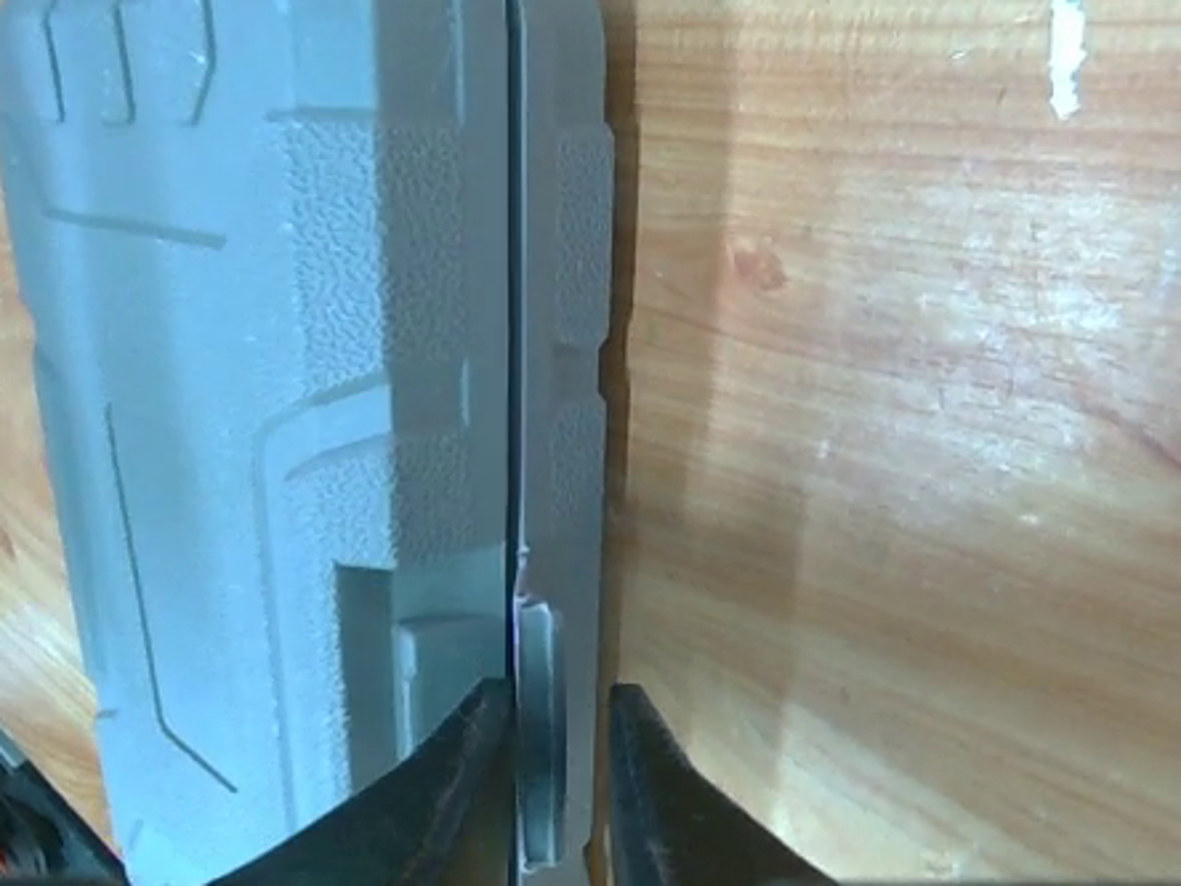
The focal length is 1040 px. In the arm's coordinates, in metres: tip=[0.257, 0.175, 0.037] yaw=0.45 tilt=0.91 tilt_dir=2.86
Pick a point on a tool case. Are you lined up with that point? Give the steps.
Tool case: at (307, 174)
Going straight down, the gripper lands at: (559, 709)
Offset right in the image ≈ -0.018 m
Offset up in the image ≈ 0.072 m
Image right, in the arm's axes = (cos(yaw), sin(yaw)) = (cos(0.45), sin(0.45)) = (0.900, 0.435)
Image up, in the arm's axes = (-sin(yaw), cos(yaw)) = (-0.435, 0.900)
Move = offset right * image right + offset up * image up = -0.018 * (0.900, 0.435) + 0.072 * (-0.435, 0.900) = (-0.048, 0.057) m
Target = tip + move = (0.257, 0.175) + (-0.048, 0.057) = (0.209, 0.232) m
Length of the move = sqrt((-0.048)^2 + 0.057^2) = 0.075 m
Lined up (within 0.02 m)? 0.075 >= 0.02, so no
